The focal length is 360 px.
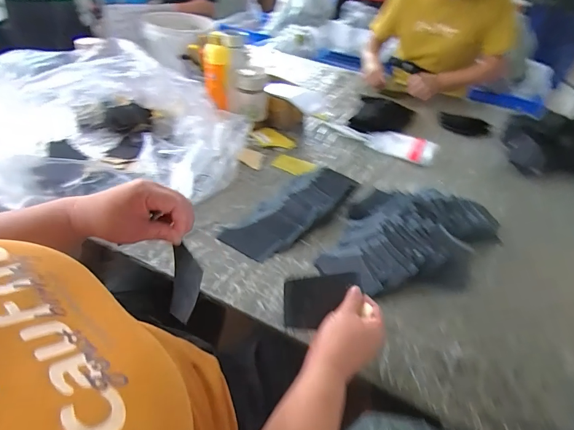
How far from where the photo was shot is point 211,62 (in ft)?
2.876

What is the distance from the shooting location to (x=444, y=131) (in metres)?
1.145

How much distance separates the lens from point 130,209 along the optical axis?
37.7 centimetres

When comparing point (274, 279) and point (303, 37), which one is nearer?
point (274, 279)

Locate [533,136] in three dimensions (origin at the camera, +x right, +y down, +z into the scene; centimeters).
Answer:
(63.6, -20.2, 92.5)

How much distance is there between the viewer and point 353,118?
109.3 centimetres

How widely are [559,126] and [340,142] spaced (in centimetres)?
66.1

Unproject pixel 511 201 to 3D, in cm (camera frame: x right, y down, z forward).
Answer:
(59.7, -3.5, 95.5)

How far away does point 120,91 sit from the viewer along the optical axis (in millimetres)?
804

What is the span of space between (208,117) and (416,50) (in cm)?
95.7

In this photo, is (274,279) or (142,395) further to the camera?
(274,279)

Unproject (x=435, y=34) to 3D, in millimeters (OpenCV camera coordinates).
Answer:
(529, -642, 1279)

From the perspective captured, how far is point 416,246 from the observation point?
59.6 centimetres

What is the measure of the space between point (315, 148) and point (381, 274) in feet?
1.543

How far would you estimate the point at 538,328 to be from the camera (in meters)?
0.543

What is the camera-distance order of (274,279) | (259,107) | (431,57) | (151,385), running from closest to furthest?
1. (151,385)
2. (274,279)
3. (259,107)
4. (431,57)

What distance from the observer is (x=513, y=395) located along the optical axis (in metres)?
0.464

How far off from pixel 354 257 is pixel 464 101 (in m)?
1.015

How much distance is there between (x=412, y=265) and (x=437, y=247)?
57 mm

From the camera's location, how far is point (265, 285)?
56.1 cm

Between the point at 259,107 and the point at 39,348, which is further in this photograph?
the point at 259,107

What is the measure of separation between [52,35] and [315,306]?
4.027 feet

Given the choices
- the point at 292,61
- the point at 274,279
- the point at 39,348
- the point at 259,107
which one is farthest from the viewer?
the point at 292,61
